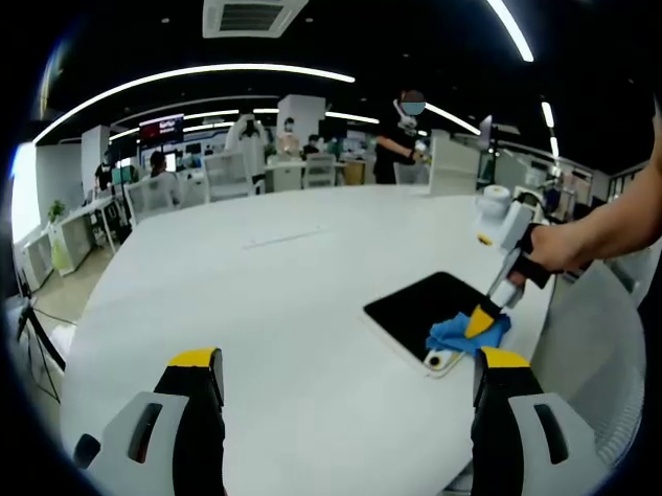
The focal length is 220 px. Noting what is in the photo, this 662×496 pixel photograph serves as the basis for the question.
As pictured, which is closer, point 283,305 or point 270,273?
point 283,305

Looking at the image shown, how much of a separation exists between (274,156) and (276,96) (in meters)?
3.038

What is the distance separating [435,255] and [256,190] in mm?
1826

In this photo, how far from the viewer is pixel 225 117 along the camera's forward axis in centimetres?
446.3

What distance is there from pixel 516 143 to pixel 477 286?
625.1 cm

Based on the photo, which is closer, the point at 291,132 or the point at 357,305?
the point at 357,305

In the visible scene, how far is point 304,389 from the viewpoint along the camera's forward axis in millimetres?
212

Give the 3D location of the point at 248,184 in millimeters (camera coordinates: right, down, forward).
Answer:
(-750, -572, 1859)

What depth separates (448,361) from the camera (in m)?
0.232

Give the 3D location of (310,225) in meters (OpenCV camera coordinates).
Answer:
(-0.065, -0.069, 0.684)

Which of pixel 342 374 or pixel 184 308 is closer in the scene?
pixel 342 374

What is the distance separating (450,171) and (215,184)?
6.139 ft

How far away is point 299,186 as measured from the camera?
10.027 ft

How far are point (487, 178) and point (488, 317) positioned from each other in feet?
7.254

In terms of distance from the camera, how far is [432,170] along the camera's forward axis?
44.14 inches

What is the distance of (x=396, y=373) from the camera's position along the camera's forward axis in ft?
0.758

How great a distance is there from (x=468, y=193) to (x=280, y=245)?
1498mm

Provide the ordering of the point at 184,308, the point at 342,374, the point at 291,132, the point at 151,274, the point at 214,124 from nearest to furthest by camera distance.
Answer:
the point at 342,374
the point at 184,308
the point at 151,274
the point at 291,132
the point at 214,124

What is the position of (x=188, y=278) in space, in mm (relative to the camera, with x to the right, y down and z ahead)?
(-303, 63, 399)

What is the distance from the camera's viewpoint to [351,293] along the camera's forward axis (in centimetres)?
38.1

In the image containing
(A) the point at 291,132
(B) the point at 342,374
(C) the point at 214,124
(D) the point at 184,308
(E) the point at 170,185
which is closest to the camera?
(B) the point at 342,374

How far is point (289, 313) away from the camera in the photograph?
0.330m

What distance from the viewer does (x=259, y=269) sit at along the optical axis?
44.6 cm
